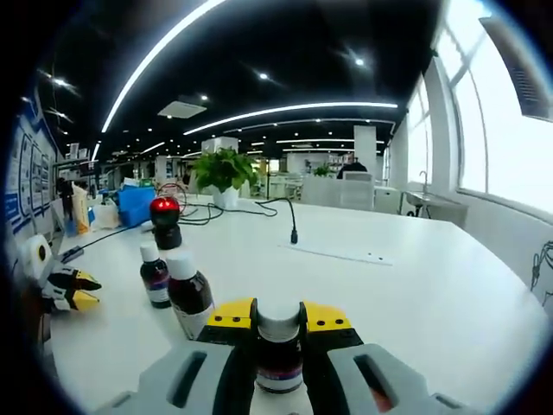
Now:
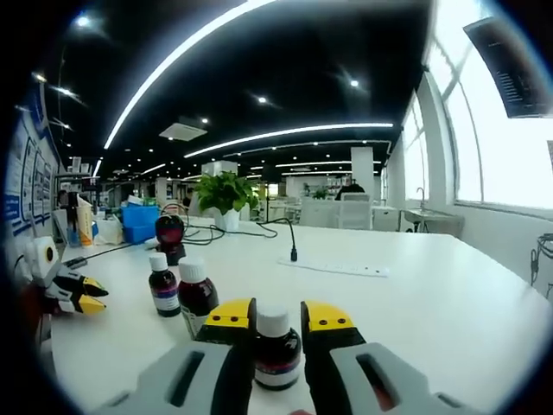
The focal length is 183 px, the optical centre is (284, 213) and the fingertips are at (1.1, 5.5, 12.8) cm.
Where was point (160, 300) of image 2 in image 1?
[152, 292]
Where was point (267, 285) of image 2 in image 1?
[266, 271]
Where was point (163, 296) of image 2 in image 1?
[155, 287]
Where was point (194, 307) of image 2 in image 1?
[185, 305]
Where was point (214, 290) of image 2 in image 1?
[207, 285]
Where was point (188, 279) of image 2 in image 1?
[177, 276]
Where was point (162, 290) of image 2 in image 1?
[154, 282]
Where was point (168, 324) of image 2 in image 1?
[161, 316]
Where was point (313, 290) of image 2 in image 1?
[314, 277]
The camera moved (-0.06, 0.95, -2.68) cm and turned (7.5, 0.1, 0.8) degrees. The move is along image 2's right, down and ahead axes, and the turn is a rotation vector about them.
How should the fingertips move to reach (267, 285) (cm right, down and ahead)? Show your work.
Match in image 1: (266, 271)
Lens distortion: too large to triangulate
Depth by eye: about 35.9 cm
Right of the camera: about -3.7 cm
Down from the camera: about 15.1 cm
Offset = (right, down, depth) - fingertips = (-3.7, 15.1, 35.9) - (1.1, 5.5, 12.8) = (-4.8, 9.6, 23.1) cm
Would the fingertips close on that exact spot? no
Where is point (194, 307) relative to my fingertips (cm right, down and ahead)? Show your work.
Match in image 1: (185, 305)
Lens distortion: large, but it mostly cancels out here
Corrected for the turn = (185, 305) rotated by (-7.5, -0.1, -0.8) degrees = (178, 339)
Parallax in y = 339 - 307 = 32 px
Pixels from centre = 339 - 213 = 126 px
Depth = (focal length * move down - pixels from centre * move ahead) / parallax = (183 * 0.95 - 126 * (-2.68)) / 32 = (173.85 - (-337.68)) / 32 = 511.53 / 32 = 16.0 cm
Right of the camera: about -9.7 cm
Down from the camera: about 10.1 cm
Offset = (right, down, depth) - fingertips = (-9.7, 10.1, 16.0) - (1.1, 5.5, 12.8) = (-10.8, 4.6, 3.2) cm
Would the fingertips close on that exact spot? no
